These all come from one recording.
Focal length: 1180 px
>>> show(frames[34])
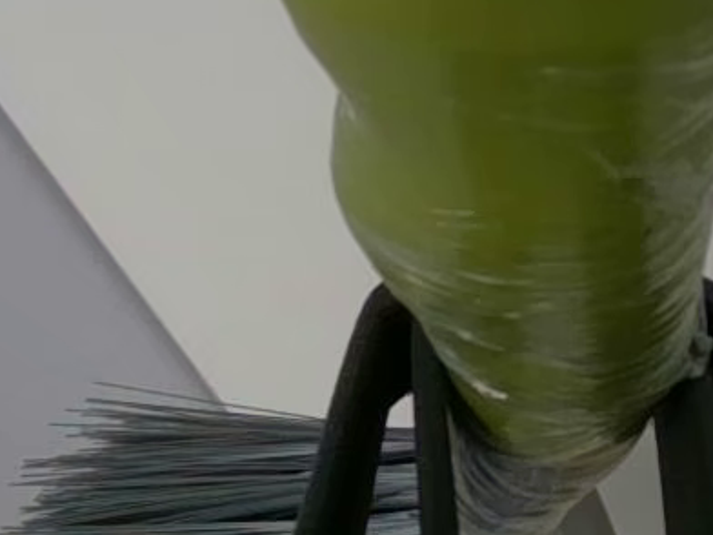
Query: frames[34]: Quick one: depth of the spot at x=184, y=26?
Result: 345 millimeters
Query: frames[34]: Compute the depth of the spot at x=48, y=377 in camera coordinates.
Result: 392 millimeters
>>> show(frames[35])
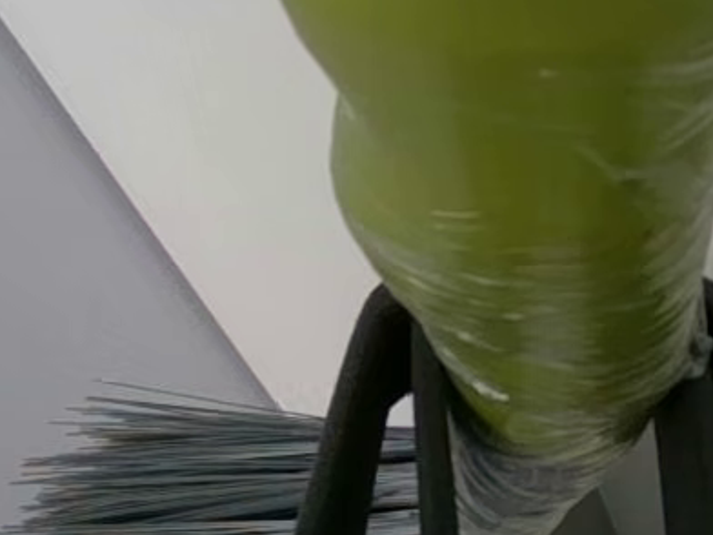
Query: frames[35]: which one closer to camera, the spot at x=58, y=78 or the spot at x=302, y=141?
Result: The spot at x=302, y=141
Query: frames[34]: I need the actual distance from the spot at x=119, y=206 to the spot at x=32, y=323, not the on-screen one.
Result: 48 millimeters
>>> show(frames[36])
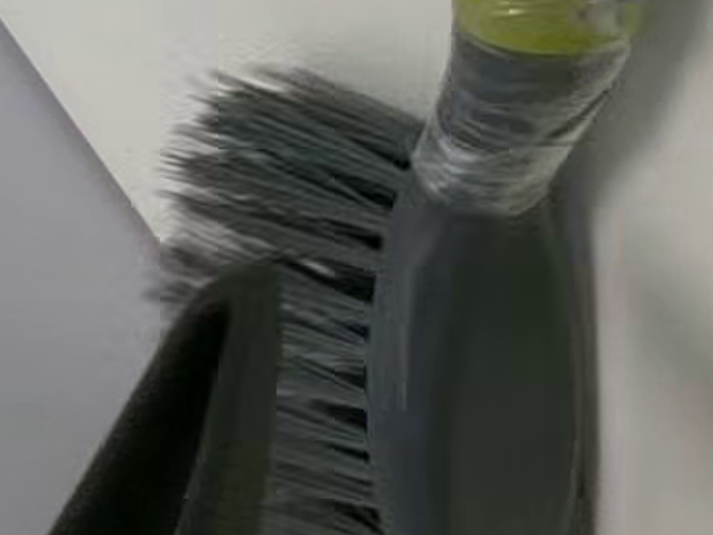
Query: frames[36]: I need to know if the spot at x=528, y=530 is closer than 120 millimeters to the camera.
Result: Nope
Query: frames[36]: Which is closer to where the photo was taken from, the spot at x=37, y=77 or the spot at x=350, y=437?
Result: The spot at x=350, y=437
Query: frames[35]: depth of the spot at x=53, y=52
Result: 315 millimeters
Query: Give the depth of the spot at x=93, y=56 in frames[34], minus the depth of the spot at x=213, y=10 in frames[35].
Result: 130 millimeters
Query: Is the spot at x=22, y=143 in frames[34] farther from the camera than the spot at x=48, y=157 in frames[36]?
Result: Yep
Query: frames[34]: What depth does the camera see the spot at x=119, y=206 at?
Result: 406 millimeters
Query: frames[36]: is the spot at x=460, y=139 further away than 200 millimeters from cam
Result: Nope
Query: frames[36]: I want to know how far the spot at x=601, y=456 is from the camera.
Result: 228 millimeters
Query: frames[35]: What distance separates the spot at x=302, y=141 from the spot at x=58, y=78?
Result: 99 millimeters
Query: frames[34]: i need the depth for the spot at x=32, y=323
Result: 399 millimeters
